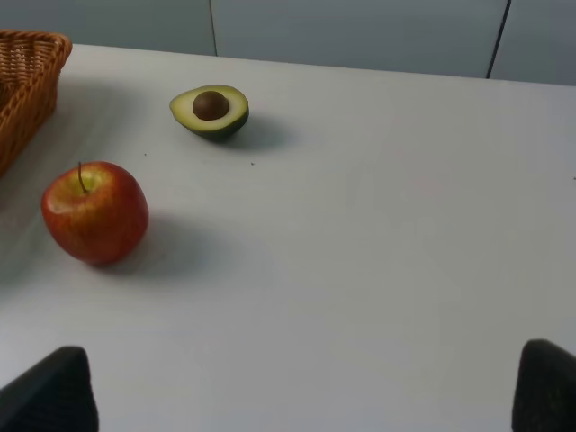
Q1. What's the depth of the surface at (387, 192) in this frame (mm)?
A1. Roughly 531 millimeters from the viewpoint.

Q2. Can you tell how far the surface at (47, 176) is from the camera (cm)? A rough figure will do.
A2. 55 centimeters from the camera.

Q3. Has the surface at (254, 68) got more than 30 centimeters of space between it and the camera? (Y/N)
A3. Y

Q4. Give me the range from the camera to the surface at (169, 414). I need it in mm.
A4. I'd estimate 385 millimeters.

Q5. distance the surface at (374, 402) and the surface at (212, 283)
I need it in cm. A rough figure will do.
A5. Approximately 16 centimeters.

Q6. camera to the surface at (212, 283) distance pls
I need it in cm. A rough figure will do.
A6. The camera is 46 centimeters from the surface at (212, 283).

